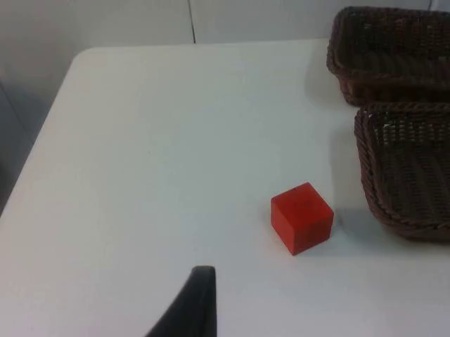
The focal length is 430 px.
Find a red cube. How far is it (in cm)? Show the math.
Position in the image: (300, 214)
Endpoints: (288, 190), (315, 244)
Size in pixels = sqrt((315 - 288)**2 + (244 - 190)**2) = 60 px
Actual size ~ 6.6 cm
Depth = focal length * actual size / size in pixels = 430 * 6.6 / 60 = 47.3 cm
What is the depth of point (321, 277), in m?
0.45
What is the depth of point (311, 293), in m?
0.44
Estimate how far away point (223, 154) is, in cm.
58.2
